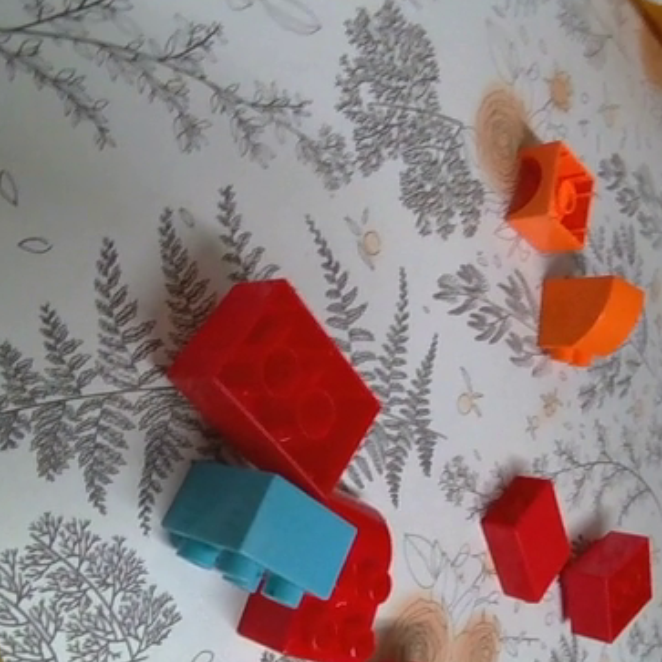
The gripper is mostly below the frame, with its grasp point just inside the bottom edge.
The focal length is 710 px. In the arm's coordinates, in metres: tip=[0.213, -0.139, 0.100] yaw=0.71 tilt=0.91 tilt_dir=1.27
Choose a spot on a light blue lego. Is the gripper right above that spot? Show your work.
Light blue lego: pixel (239, 522)
Spot straight below the gripper: (56, 554)
Gap right in the image ≈ 0.029 m
Gap up in the image ≈ 0.006 m
Image right, in the arm's axes = (cos(yaw), sin(yaw)) = (cos(0.71), sin(0.71)) = (0.758, 0.652)
Image up, in the arm's axes = (-sin(yaw), cos(yaw)) = (-0.652, 0.758)
Move = gap right * image right + gap up * image up = 0.029 * (0.758, 0.652) + 0.006 * (-0.652, 0.758) = (0.018, 0.023) m
New position = tip + move = (0.213, -0.139) + (0.018, 0.023) = (0.231, -0.116) m
Distance to move = sqrt(0.018^2 + 0.023^2) = 0.029 m
Lined up (within 0.02 m)? 0.029 >= 0.02, so no
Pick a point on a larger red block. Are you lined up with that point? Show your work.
Larger red block: pixel (259, 369)
Spot straight below the gripper: (56, 554)
Gap right in the image ≈ 0.038 m
Gap up in the image ≈ 0.040 m
Image right, in the arm's axes = (cos(yaw), sin(yaw)) = (cos(0.71), sin(0.71)) = (0.758, 0.652)
Image up, in the arm's axes = (-sin(yaw), cos(yaw)) = (-0.652, 0.758)
Move = gap right * image right + gap up * image up = 0.038 * (0.758, 0.652) + 0.040 * (-0.652, 0.758) = (0.003, 0.055) m
New position = tip + move = (0.213, -0.139) + (0.003, 0.055) = (0.216, -0.084) m
Distance to move = sqrt(0.003^2 + 0.055^2) = 0.055 m
Lined up (within 0.02 m)? 0.055 >= 0.02, so no
